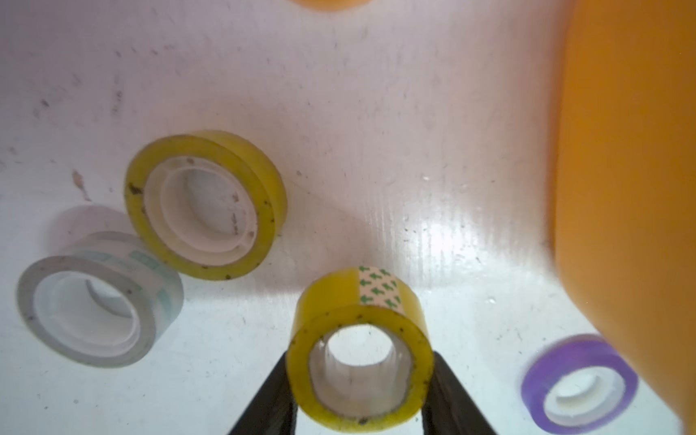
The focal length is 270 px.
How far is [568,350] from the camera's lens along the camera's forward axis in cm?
12.8

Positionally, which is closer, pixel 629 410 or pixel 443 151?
pixel 443 151

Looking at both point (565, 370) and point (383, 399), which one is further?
point (565, 370)

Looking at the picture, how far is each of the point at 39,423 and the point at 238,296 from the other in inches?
5.24

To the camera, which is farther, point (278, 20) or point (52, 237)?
point (52, 237)

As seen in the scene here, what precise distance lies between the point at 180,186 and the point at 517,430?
0.671 ft

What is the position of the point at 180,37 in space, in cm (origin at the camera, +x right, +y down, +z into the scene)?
(-5.3, -5.3, 8.7)

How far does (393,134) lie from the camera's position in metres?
0.097

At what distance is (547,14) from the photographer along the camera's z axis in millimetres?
83

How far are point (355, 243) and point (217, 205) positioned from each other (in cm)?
5.5

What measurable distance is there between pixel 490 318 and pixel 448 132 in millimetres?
83

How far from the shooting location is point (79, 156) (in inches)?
3.95

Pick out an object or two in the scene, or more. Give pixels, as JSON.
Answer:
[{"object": "storage box", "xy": [642, 183]}, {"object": "transparent tape", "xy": [343, 299]}]

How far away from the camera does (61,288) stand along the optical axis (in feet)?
0.340

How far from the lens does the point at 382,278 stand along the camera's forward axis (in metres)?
0.090

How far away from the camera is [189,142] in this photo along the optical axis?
0.082 meters

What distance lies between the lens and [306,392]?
0.085 m

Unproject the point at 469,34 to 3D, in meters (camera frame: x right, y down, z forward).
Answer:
(0.039, -0.055, 0.085)
